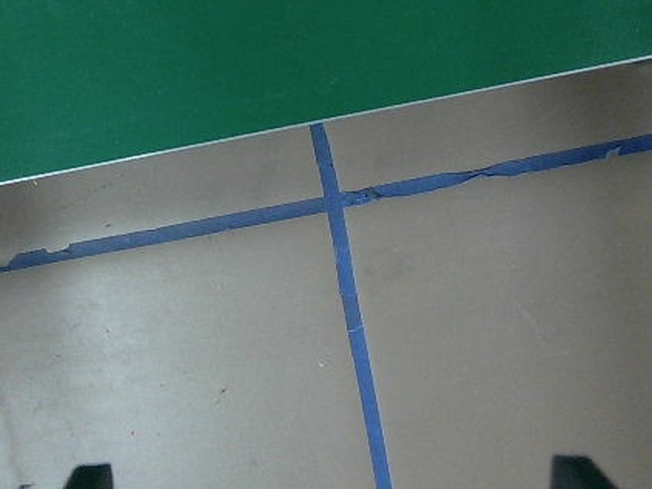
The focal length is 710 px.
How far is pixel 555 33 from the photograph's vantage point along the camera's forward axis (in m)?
0.383

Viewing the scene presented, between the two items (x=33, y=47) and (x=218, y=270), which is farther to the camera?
(x=218, y=270)

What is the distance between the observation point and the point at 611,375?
481 millimetres

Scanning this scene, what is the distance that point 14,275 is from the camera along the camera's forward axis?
462 mm

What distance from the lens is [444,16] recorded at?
1.247 ft

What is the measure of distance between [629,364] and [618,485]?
0.267 ft

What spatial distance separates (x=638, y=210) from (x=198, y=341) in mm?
297

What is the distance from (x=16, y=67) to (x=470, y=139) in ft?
0.905

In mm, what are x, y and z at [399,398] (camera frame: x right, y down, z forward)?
(48, 102, 480)

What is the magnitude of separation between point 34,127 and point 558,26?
0.288m

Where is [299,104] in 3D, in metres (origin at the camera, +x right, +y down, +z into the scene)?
(-0.014, -0.076, 0.382)

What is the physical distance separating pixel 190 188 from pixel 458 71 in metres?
0.185

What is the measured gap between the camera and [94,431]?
477mm

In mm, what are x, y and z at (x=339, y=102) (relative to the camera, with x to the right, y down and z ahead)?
(7, -76, 383)

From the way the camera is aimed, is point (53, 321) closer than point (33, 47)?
No

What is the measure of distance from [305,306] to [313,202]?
68 millimetres

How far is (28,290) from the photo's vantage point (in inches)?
18.26

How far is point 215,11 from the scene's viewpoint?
376 millimetres

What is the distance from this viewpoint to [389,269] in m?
0.469

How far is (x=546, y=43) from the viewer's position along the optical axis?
38.4 centimetres

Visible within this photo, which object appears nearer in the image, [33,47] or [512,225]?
[33,47]
